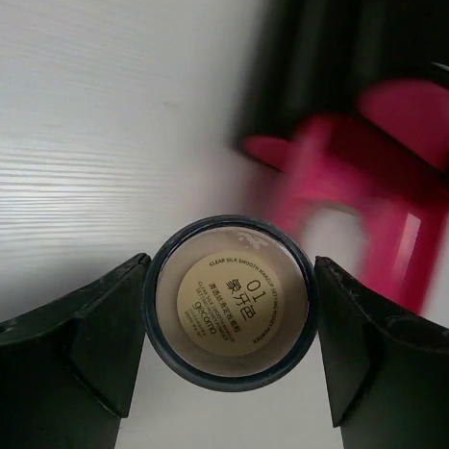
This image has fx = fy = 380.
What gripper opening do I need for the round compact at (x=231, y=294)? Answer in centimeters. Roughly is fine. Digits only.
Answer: 6
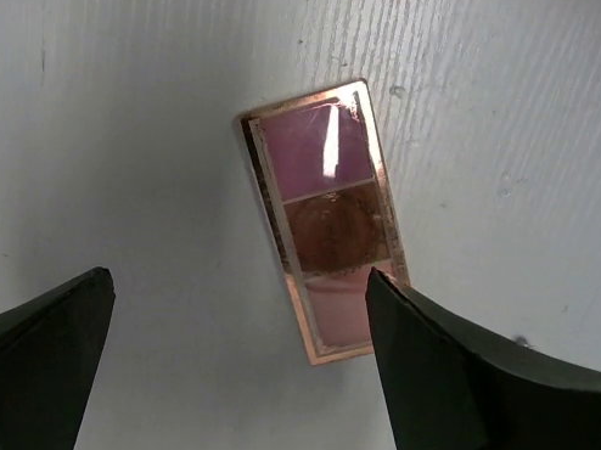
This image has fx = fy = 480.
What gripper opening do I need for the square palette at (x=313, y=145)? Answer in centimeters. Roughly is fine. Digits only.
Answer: 5
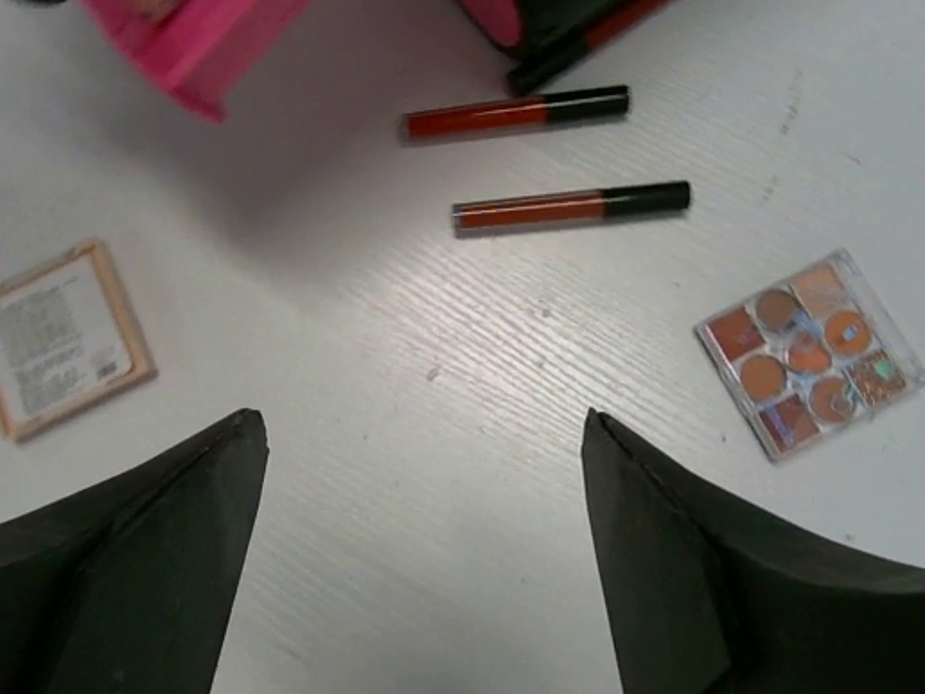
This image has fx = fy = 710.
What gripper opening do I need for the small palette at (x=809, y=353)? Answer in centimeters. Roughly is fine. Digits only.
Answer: 7
